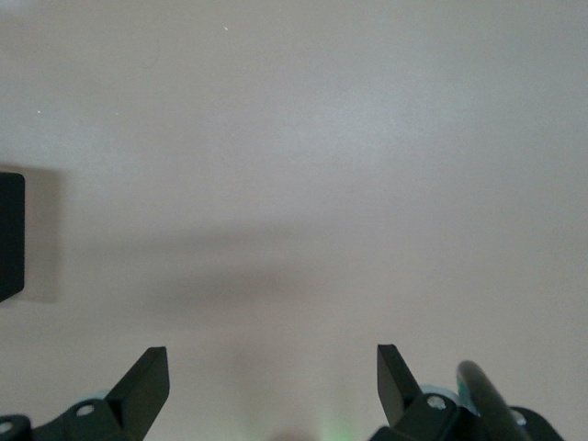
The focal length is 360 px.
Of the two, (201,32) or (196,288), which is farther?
(196,288)

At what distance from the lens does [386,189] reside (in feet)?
2.071

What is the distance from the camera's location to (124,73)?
2.022ft

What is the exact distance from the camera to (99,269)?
66.9 centimetres

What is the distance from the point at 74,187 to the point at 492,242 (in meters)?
0.769

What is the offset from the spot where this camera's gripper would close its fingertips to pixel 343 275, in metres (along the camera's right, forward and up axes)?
(0.097, 0.492, -0.038)

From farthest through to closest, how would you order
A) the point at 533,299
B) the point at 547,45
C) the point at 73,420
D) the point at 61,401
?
the point at 61,401
the point at 533,299
the point at 547,45
the point at 73,420

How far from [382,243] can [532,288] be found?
29.0 centimetres

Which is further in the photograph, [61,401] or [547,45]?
[61,401]

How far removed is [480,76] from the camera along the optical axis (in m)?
0.599

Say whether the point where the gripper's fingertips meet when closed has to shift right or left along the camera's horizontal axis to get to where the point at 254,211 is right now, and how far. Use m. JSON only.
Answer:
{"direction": "left", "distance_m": 0.066}

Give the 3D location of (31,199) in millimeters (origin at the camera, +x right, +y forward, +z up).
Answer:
(-491, 653, 41)

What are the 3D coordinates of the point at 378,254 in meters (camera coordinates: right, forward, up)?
(0.151, 0.648, -0.059)

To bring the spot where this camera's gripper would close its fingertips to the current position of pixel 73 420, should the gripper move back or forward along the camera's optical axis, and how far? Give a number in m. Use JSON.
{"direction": "back", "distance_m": 0.064}

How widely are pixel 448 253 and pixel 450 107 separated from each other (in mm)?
257

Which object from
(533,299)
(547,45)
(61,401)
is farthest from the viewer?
(61,401)

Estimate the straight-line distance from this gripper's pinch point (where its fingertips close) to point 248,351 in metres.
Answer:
0.559

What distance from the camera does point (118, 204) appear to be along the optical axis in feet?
2.133

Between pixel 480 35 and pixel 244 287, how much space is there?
1.965 ft

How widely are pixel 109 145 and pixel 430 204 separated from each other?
1.917 ft

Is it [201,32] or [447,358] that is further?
[447,358]

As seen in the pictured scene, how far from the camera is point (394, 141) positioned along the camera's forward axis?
61.9cm

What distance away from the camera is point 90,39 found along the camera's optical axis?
0.610m

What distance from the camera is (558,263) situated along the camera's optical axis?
2.101 ft

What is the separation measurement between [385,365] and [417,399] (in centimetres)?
3.1

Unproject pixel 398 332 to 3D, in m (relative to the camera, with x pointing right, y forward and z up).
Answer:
(0.192, 0.669, -0.208)

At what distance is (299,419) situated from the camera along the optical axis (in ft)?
2.302
